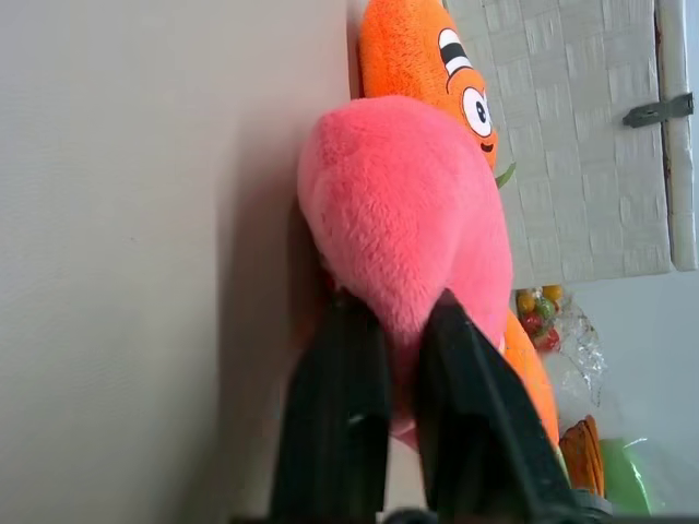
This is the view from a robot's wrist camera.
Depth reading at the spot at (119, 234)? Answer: 2.9 in
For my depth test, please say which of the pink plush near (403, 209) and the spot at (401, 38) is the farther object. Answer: the spot at (401, 38)
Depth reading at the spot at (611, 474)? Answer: 24.6 in
